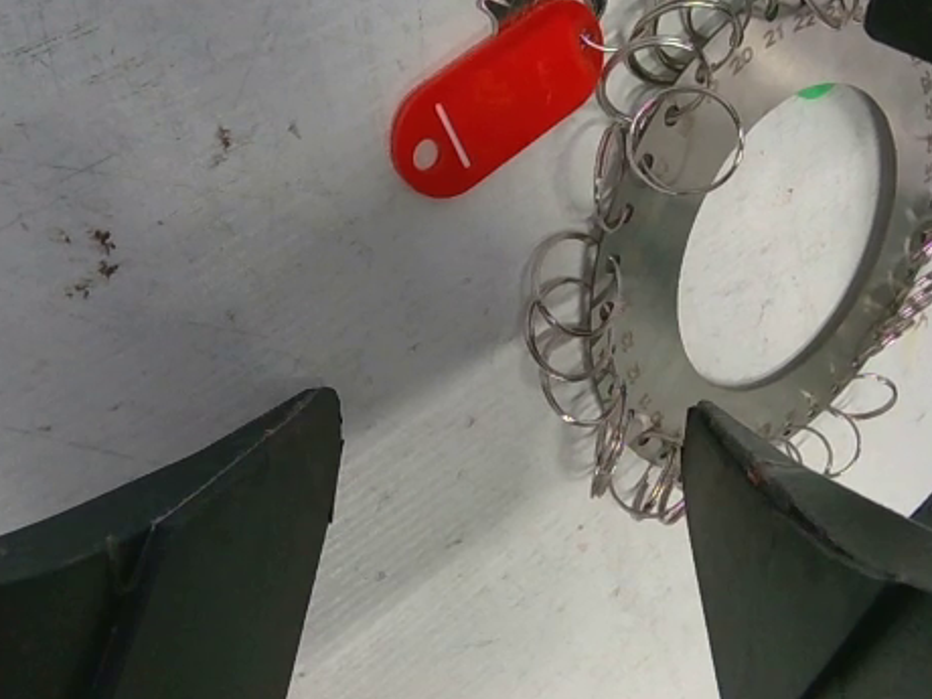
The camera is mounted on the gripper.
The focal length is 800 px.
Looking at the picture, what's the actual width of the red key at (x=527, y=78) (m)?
0.021 meters.
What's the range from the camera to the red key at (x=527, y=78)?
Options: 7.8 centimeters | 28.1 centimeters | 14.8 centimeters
14.8 centimeters
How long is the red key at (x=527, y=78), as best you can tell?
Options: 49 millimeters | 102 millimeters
49 millimeters
